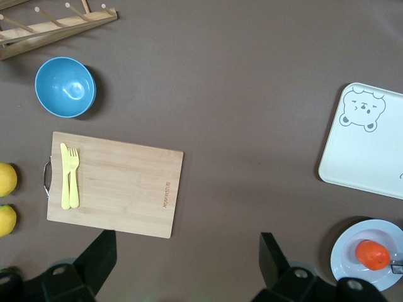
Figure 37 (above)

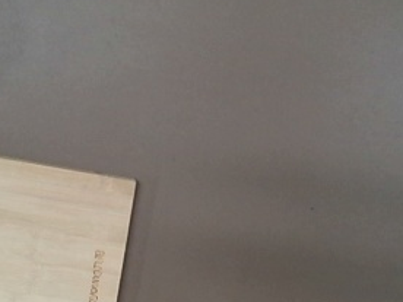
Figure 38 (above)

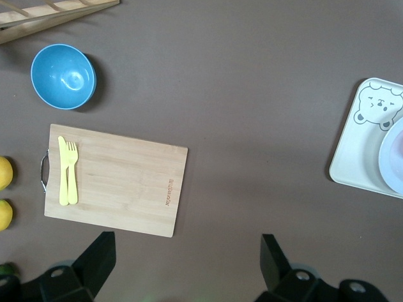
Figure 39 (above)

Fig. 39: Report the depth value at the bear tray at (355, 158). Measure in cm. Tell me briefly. 61.9 cm.
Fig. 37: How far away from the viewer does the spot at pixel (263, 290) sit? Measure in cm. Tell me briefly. The depth is 8.7 cm.
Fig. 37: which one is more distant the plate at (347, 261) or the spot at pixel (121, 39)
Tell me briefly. I think the plate at (347, 261).
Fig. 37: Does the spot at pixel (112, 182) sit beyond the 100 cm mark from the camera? no
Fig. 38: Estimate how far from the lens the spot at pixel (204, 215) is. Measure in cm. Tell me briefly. About 64.0 cm from the camera.
